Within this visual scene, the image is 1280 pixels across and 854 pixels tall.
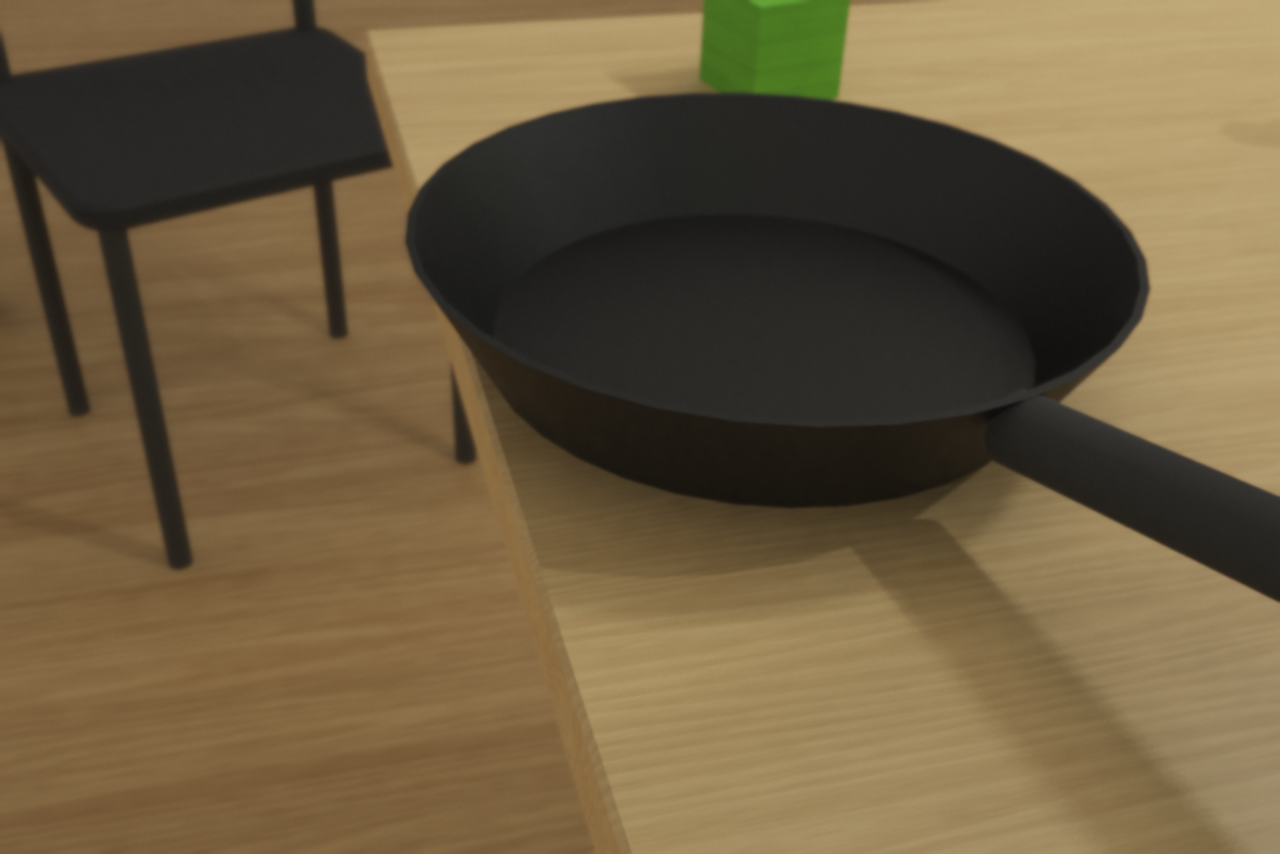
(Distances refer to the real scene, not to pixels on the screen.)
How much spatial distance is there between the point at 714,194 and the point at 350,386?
1415mm

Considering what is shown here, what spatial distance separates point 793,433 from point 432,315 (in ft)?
5.764

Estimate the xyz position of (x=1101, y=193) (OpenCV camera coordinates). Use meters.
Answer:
(0.200, -0.101, 0.581)

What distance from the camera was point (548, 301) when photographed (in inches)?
18.77

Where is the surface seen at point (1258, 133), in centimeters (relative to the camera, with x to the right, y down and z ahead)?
(29.8, -14.1, 64.6)

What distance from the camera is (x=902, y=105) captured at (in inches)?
26.02

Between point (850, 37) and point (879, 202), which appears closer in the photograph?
point (879, 202)

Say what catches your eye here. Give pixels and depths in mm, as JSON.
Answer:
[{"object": "pan", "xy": [810, 310], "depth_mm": 478}]

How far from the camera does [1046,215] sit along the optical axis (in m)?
0.482

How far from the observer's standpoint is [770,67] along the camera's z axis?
0.637m

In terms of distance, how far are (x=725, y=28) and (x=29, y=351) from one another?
1.584m

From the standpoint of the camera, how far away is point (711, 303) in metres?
0.480

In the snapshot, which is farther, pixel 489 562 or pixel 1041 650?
pixel 489 562

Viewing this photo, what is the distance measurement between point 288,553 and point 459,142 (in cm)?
107.1

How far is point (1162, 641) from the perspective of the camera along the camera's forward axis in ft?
1.139

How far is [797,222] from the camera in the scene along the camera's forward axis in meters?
0.537

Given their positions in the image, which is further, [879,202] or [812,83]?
[812,83]

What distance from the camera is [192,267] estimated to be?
2.160m
